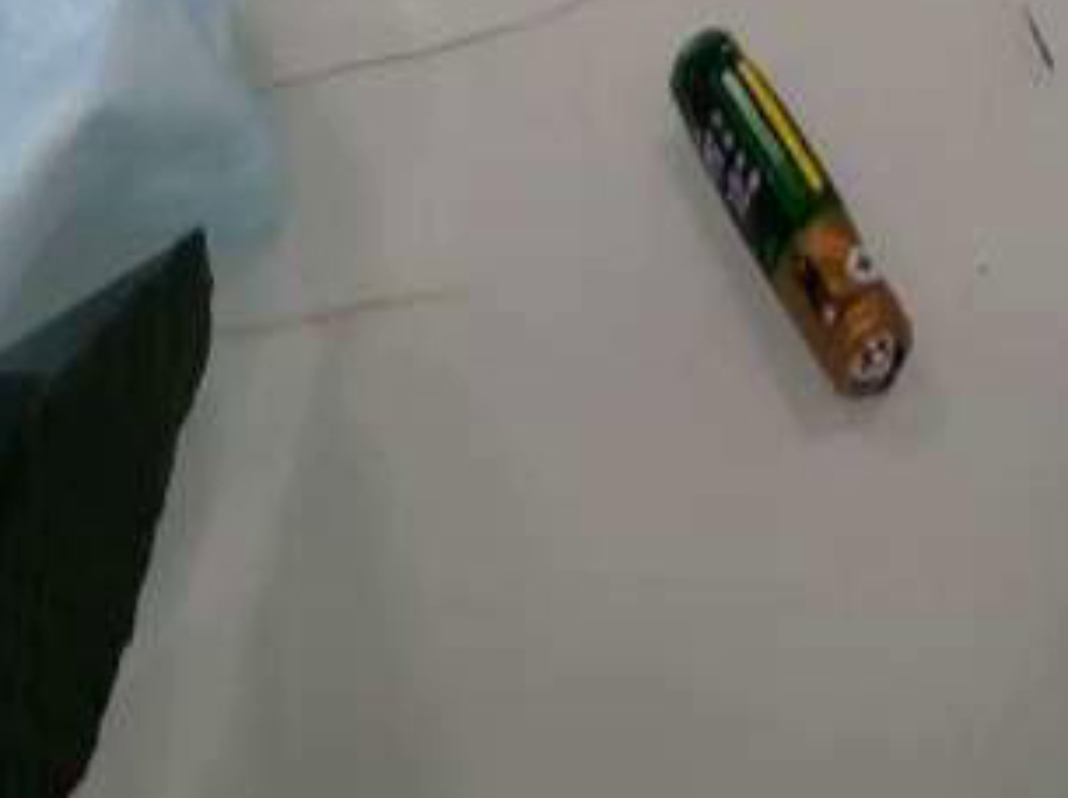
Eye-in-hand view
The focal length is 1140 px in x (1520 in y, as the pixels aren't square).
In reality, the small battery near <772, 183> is 11 millimeters wide.
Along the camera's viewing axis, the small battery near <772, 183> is 134 millimeters out.
